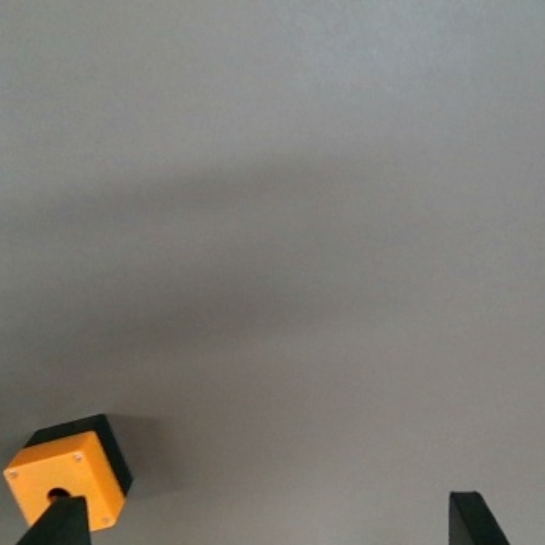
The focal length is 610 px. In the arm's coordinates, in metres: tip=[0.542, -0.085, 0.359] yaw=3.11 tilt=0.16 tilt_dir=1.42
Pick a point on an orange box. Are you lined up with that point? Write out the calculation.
Orange box: at (71, 469)
Going straight down, the gripper lands at: (300, 233)
Gap right in the picture ≈ -0.191 m
Gap up in the picture ≈ -0.185 m
Picture right, in the arm's axes = (cos(yaw), sin(yaw)) = (cos(3.11), sin(3.11)) = (-1.000, 0.032)
Picture up, in the arm's axes = (-sin(yaw), cos(yaw)) = (-0.032, -1.000)
Move = gap right × picture right + gap up × picture up = -0.191 × (-1.000, 0.032) + (-0.185) × (-0.032, -1.000) = (0.197, 0.179) m
New position = tip + move = (0.542, -0.085) + (0.197, 0.179) = (0.739, 0.094) m
Length of the move = √(0.197² + 0.179²) = 0.266 m
Lined up (within 0.02 m)? 0.266 ≥ 0.02, so no
